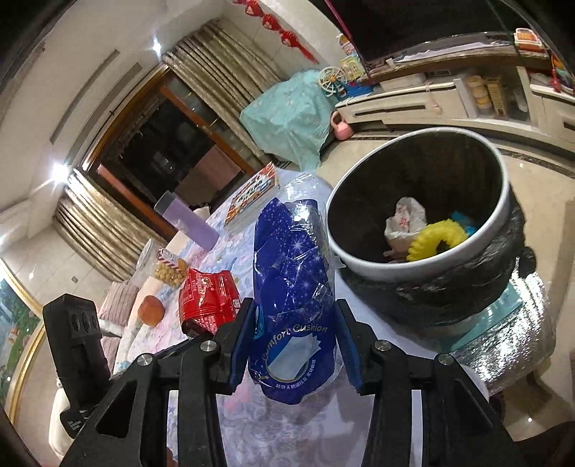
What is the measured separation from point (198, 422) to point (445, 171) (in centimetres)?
31.4

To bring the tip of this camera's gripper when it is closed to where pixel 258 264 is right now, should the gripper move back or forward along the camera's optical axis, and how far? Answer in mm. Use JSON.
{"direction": "back", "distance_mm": 22}

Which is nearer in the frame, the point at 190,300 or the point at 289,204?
the point at 289,204

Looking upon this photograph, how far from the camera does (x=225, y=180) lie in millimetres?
3572

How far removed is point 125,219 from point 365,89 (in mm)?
2858

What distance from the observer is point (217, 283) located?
0.180 m

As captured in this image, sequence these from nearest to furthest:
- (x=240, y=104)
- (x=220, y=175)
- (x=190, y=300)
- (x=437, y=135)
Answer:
(x=190, y=300) → (x=437, y=135) → (x=240, y=104) → (x=220, y=175)

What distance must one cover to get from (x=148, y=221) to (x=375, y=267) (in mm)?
3021

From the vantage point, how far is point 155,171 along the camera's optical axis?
296.2cm

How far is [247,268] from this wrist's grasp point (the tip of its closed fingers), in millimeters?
220

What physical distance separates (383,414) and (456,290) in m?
0.105

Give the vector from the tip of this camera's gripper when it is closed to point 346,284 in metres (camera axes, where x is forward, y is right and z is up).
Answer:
(0.061, 0.047, 0.003)

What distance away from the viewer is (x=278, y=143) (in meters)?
1.918

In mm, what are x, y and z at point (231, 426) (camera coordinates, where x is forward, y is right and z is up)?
(165, -62, -186)

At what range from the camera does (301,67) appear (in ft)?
5.747

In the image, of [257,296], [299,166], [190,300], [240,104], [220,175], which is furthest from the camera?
[220,175]

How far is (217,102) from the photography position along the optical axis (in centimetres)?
205.3

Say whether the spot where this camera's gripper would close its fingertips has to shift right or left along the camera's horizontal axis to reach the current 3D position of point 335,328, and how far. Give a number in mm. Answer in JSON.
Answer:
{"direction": "right", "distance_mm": 19}

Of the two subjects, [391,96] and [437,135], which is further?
[391,96]

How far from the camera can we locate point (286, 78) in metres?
2.161

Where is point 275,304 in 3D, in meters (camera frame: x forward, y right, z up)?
(0.094, -0.007, -0.026)

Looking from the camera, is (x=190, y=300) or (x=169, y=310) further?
(x=169, y=310)

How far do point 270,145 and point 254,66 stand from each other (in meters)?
1.193

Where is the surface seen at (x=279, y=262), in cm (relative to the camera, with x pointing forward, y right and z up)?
(10.1, -0.6, -0.8)

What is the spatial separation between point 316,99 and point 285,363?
1.955m

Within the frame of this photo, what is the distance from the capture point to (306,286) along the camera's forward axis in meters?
0.095

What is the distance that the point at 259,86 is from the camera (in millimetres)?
2135
